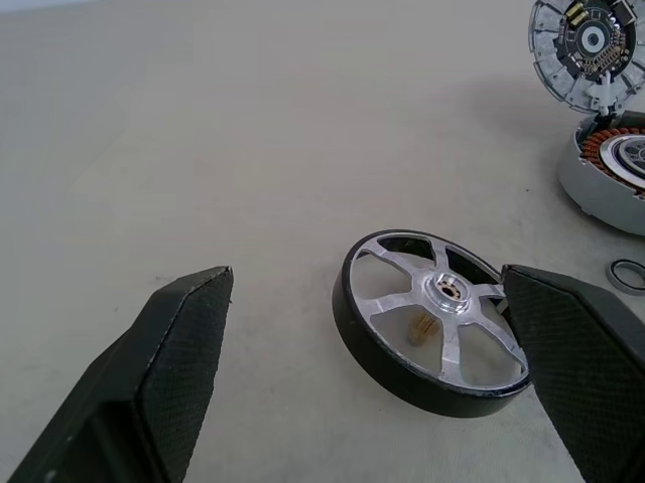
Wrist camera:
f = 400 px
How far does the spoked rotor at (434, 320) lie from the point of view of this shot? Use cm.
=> Roughly 11.7 centimeters
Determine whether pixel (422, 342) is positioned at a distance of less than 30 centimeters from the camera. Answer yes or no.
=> Yes
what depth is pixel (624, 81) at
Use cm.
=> Roughly 18.4 centimeters
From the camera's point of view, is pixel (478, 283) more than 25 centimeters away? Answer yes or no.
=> No
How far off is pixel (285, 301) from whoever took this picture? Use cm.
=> Roughly 14.4 centimeters
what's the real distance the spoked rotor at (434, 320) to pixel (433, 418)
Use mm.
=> Roughly 29 millimeters
